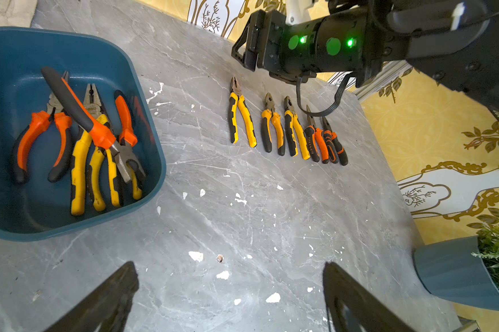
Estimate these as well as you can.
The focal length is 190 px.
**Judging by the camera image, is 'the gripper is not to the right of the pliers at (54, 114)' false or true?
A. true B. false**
B. false

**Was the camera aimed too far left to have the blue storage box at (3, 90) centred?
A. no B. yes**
A. no

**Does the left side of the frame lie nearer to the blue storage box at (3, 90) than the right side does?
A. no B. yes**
B. yes

